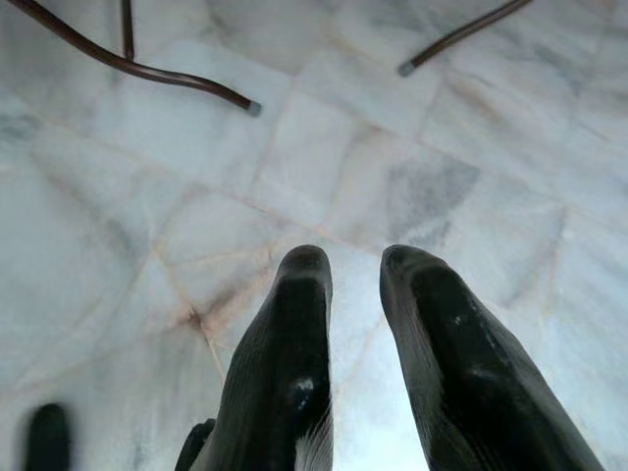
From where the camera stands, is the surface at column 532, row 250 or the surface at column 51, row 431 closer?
surface at column 51, row 431
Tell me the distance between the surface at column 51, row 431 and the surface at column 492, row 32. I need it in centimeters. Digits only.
110.2
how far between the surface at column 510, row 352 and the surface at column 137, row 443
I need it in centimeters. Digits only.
65.8
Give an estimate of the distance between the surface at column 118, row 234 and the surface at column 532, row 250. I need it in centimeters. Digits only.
72.5
